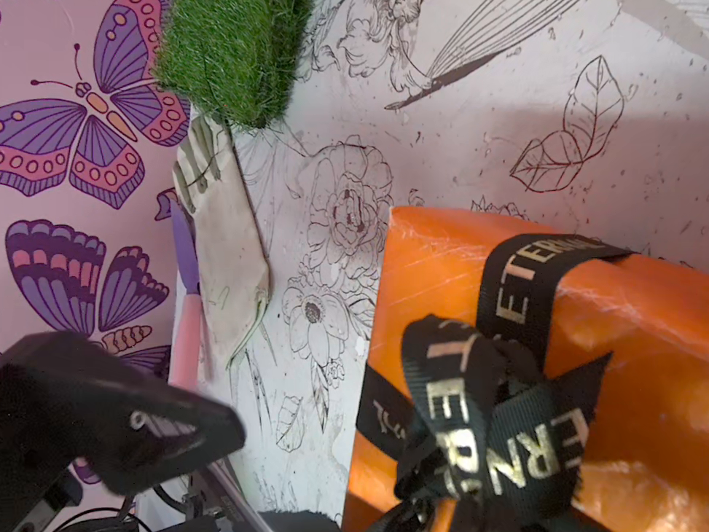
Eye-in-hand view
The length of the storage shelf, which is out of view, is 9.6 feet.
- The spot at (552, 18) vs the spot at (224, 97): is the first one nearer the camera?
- yes
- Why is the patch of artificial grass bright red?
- The patch of artificial grass is not red; it is green.
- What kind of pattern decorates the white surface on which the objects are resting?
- Line drawings of flowers and leaves.
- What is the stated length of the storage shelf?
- 9.6 feet.
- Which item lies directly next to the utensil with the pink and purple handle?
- A pale glove lies next to it.
